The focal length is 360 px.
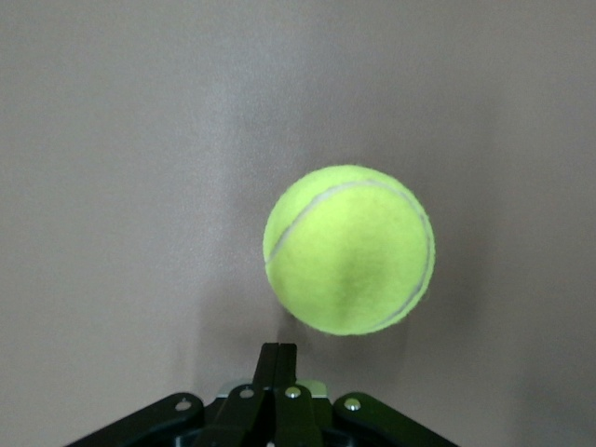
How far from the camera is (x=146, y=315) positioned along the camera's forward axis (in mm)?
171

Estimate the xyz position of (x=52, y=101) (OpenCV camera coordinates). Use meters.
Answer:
(-0.115, -0.058, 0.165)

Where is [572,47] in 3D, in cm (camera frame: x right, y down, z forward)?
(12.4, -8.3, 16.4)

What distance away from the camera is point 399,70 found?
0.165m

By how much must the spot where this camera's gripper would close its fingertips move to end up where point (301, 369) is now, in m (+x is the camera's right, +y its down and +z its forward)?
(0.010, 0.006, 0.009)

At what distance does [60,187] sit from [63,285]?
4.6 cm

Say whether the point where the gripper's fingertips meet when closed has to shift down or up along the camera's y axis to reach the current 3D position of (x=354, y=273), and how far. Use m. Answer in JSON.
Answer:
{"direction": "up", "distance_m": 0.046}

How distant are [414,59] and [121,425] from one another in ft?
0.589

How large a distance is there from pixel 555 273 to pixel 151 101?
20.6 cm

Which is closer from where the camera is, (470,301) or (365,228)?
(365,228)

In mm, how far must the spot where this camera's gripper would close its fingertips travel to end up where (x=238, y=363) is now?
22

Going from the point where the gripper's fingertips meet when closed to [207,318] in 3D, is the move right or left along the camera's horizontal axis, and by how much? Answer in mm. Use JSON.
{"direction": "left", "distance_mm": 34}

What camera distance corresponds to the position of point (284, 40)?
164 mm

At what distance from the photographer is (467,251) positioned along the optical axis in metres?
0.170

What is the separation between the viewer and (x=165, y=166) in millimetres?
167

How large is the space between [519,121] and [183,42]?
0.521 feet

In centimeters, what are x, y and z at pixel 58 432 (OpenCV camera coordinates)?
(-11.9, 10.0, 17.5)

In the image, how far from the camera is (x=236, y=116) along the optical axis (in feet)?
0.544

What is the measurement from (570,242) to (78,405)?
24.9 cm

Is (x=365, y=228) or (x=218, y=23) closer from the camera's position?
(x=365, y=228)

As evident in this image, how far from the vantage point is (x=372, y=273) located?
12.9 cm

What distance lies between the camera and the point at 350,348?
6.81 inches

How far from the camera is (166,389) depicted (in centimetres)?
17.4
